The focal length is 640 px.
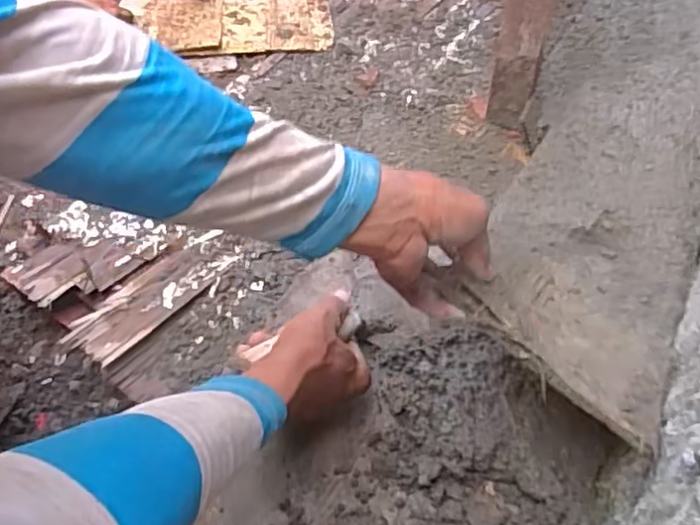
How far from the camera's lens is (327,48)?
38.21 inches

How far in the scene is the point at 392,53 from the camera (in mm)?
979

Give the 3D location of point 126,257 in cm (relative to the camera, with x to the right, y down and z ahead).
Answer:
(-25.7, -0.8, 70.6)

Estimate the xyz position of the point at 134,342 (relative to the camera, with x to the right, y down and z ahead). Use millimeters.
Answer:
(-217, 77, 630)

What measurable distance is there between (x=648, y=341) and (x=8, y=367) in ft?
1.991

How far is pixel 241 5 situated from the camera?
1.014 metres

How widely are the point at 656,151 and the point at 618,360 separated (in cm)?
33.7

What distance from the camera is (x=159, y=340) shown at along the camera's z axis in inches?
25.11

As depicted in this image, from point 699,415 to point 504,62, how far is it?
50.6cm

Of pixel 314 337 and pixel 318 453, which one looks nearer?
pixel 314 337

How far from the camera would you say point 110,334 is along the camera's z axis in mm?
630

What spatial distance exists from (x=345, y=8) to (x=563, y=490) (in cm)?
77.9

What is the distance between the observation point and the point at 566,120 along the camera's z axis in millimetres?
785

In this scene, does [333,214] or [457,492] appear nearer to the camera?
[333,214]

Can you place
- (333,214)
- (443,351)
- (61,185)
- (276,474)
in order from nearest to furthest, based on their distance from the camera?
(61,185) → (333,214) → (276,474) → (443,351)

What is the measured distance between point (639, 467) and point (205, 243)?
0.465 meters

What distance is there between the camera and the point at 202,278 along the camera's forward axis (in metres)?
0.698

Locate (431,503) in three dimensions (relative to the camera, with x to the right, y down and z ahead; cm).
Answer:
(6.1, 19.2, 56.8)

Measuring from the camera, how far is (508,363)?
638 millimetres

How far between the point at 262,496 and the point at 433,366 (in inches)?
7.54

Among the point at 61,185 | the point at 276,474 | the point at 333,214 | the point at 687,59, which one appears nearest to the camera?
the point at 61,185

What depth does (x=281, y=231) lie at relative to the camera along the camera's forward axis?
36.7 centimetres

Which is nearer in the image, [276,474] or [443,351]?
[276,474]
